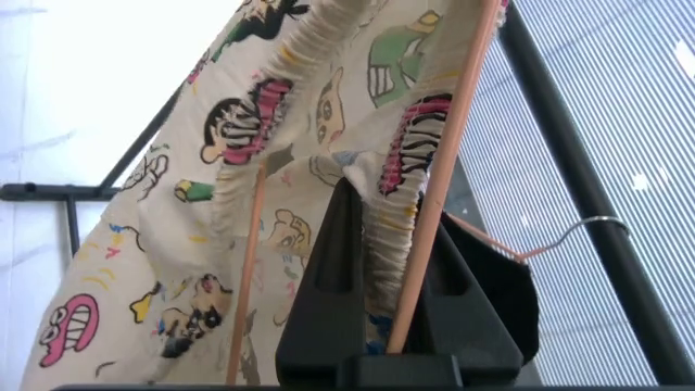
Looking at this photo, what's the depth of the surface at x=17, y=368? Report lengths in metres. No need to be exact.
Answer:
0.78 m or so.
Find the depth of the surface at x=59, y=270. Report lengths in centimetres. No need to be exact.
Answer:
90 cm, roughly.
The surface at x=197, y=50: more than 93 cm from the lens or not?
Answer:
Yes
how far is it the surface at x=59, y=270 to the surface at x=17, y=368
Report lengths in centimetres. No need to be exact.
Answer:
roughly 23 cm
